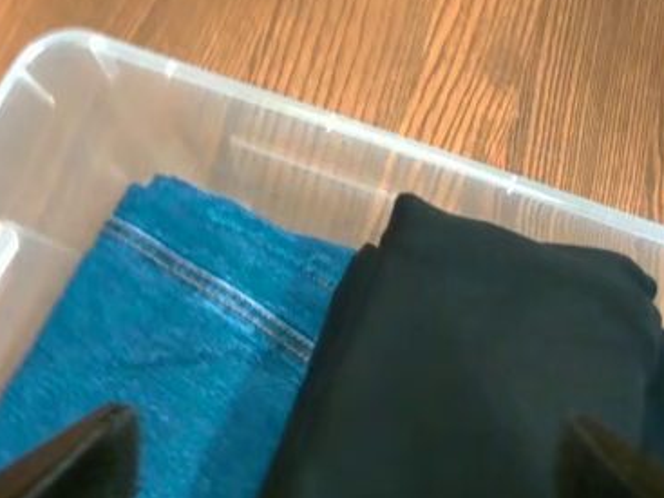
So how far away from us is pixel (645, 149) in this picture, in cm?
37.8
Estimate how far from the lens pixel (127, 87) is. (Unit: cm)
28.9
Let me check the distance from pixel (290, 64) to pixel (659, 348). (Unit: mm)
302
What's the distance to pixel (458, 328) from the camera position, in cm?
23.4
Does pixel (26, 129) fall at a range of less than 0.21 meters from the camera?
No
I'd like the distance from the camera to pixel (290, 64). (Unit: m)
0.421
